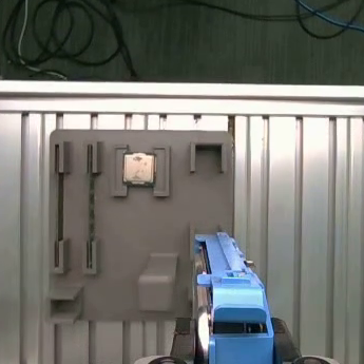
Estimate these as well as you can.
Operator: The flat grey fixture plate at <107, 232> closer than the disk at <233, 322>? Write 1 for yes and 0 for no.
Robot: 0
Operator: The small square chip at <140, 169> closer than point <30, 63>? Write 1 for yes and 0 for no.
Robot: 1
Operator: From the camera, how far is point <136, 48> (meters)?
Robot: 1.336
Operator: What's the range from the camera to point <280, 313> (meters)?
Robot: 0.486
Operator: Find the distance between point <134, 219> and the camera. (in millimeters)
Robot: 482
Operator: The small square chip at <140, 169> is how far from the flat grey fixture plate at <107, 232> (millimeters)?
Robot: 83
